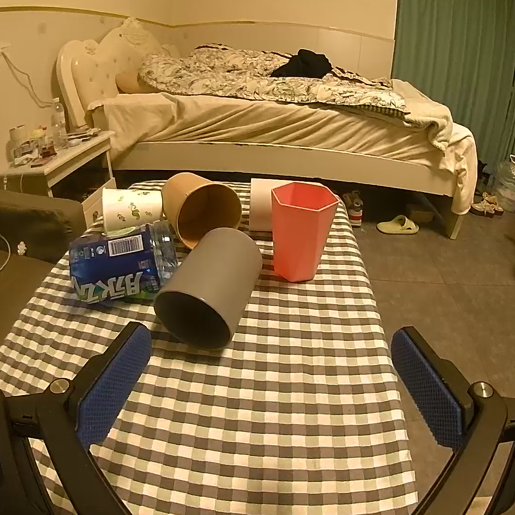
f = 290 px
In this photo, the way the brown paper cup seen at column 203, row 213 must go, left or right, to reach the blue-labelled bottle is left.
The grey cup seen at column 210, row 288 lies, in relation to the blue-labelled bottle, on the right side of it in the image.
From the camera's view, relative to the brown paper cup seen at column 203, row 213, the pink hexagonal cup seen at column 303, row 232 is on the right.
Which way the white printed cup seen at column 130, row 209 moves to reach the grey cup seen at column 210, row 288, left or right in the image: right.
